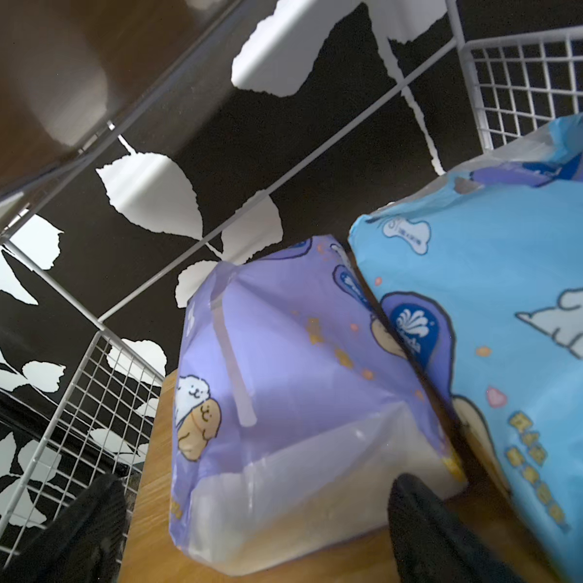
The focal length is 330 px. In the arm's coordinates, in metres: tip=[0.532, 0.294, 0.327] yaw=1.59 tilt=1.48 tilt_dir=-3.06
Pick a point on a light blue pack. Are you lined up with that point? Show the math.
Light blue pack: pixel (543, 274)
Where the gripper would land if lowered straight down: (337, 555)
Offset right in the picture ≈ 0.094 m
Offset up in the picture ≈ 0.025 m
Picture right, in the arm's axes = (cos(yaw), sin(yaw)) = (cos(1.59), sin(1.59)) = (-0.019, 1.000)
Picture up, in the arm's axes = (-sin(yaw), cos(yaw)) = (-1.000, -0.019)
Move = offset right × picture right + offset up × picture up = 0.094 × (-0.019, 1.000) + 0.025 × (-1.000, -0.019) = (-0.027, 0.094) m
New position = tip + move = (0.532, 0.294) + (-0.027, 0.094) = (0.505, 0.388) m
Distance to move = √((-0.027)² + 0.094²) = 0.098 m
Lined up (within 0.02 m)? 0.098 ≥ 0.02, so no
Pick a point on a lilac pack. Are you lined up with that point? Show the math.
Lilac pack: pixel (316, 381)
Where the gripper would land if lowered straight down: (337, 555)
Offset right in the picture ≈ 0.026 m (as if seen from straight overhead; perspective puts the point's pixel left of the landing spot)
Offset up in the picture ≈ 0.022 m
Picture right, in the arm's axes = (cos(yaw), sin(yaw)) = (cos(1.59), sin(1.59)) = (-0.019, 1.000)
Picture up, in the arm's axes = (-sin(yaw), cos(yaw)) = (-1.000, -0.019)
Move = offset right × picture right + offset up × picture up = 0.026 × (-0.019, 1.000) + 0.022 × (-1.000, -0.019) = (-0.022, 0.026) m
New position = tip + move = (0.532, 0.294) + (-0.022, 0.026) = (0.510, 0.320) m
Distance to move = √((-0.022)² + 0.026²) = 0.034 m
Lined up (within 0.02 m)? 0.034 ≥ 0.02, so no
